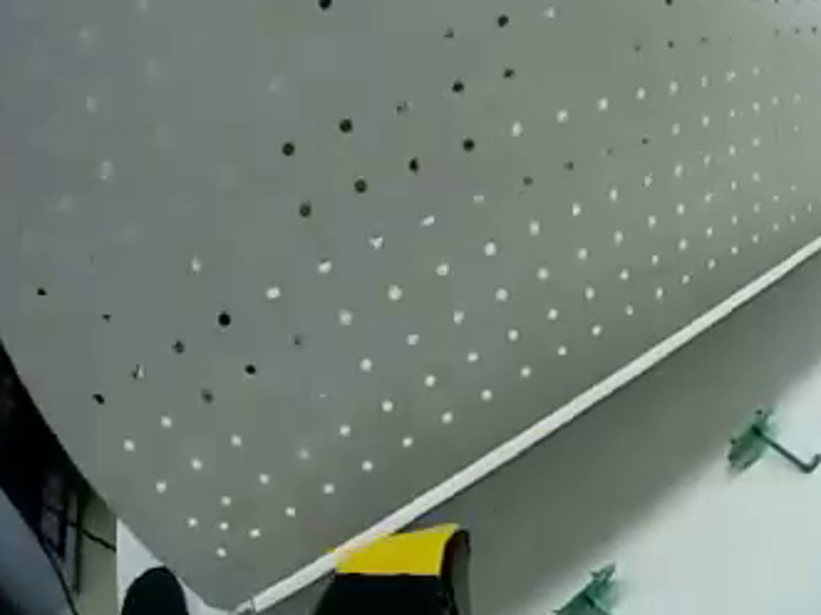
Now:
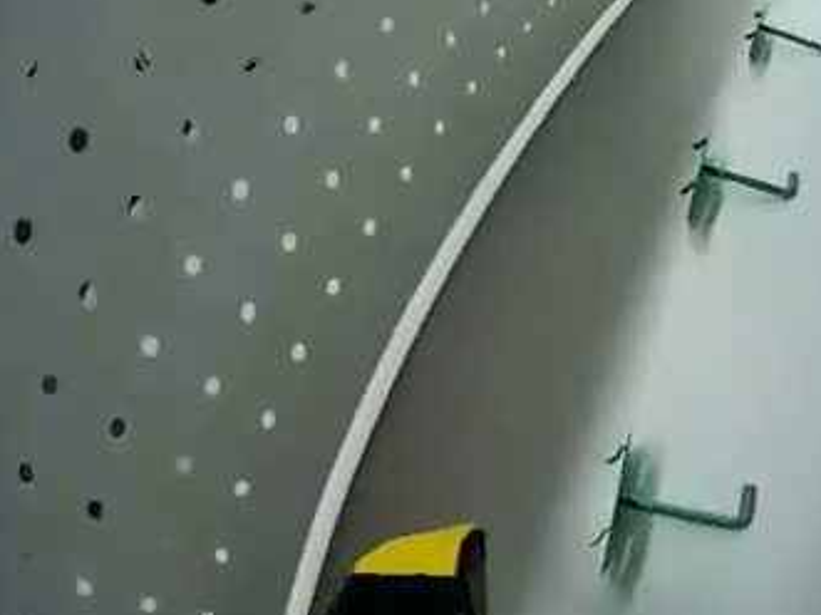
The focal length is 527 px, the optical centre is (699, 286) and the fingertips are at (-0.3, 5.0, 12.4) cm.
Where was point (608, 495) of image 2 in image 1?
[582, 593]
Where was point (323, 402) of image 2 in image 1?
[403, 472]
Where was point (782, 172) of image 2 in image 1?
[811, 452]
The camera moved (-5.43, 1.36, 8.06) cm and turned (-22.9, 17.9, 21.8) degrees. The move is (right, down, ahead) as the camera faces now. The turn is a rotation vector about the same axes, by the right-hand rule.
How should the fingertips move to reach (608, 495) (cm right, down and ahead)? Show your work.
Match in image 1: (582, 593)
Lens distortion: too large to triangulate
Depth ≈ 15.7 cm
Right of the camera ≈ -2.9 cm
Down from the camera ≈ 6.7 cm
From the fingertips = (right, down, depth) − fingertips = (-2.9, 6.7, 15.7) − (-0.3, 5.0, 12.4) = (-2.6, 1.7, 3.3) cm
Between the fingers? no
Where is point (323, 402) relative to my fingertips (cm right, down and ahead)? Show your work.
Match in image 1: (403, 472)
Lens distortion: too large to triangulate
Depth ≈ 14.8 cm
Right of the camera ≈ -13.3 cm
Down from the camera ≈ 4.1 cm
From the fingertips = (right, down, depth) − fingertips = (-13.3, 4.1, 14.8) − (-0.3, 5.0, 12.4) = (-13.0, -0.9, 2.4) cm
Between the fingers? no
